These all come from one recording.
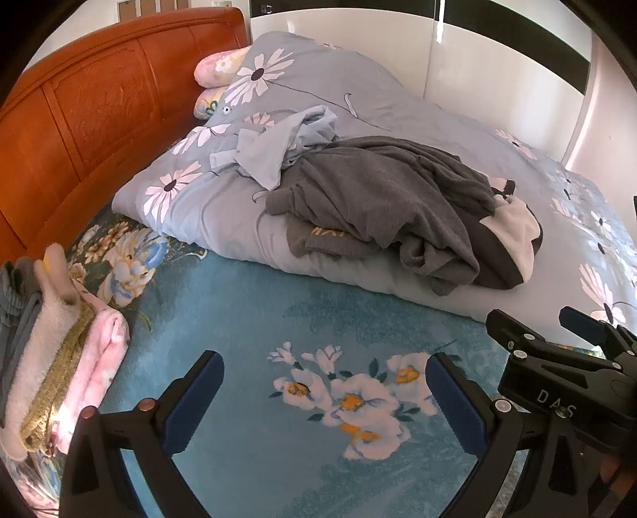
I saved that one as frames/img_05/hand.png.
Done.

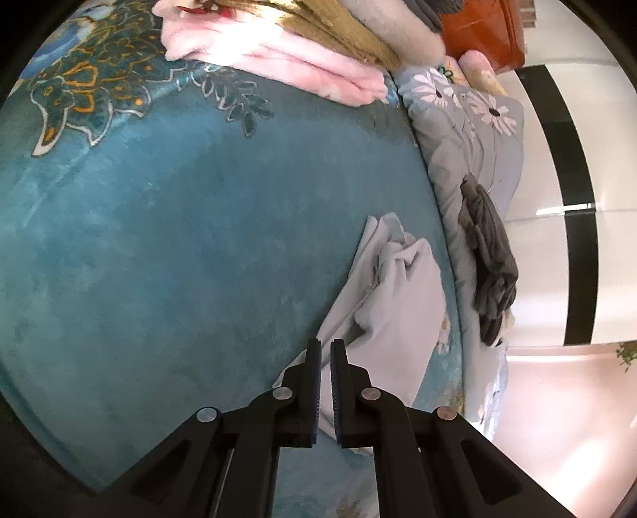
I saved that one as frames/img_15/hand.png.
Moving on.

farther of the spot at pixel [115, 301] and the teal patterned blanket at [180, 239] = the teal patterned blanket at [180, 239]
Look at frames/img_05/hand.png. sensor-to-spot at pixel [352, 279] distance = 32.1 cm
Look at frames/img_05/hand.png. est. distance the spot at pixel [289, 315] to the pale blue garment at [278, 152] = 26.4 cm
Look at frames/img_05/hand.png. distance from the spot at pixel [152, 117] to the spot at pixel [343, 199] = 86.5 cm
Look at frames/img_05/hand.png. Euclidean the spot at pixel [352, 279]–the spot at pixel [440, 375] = 23.7 cm
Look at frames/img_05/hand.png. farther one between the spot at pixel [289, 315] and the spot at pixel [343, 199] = the spot at pixel [289, 315]
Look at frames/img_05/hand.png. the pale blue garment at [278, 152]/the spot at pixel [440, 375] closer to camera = the spot at pixel [440, 375]
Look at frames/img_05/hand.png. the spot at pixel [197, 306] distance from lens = 33.7 cm
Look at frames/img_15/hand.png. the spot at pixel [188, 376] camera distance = 13.7 cm
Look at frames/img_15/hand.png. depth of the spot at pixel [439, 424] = 5.8 cm
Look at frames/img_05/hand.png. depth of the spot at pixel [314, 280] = 35.9 cm
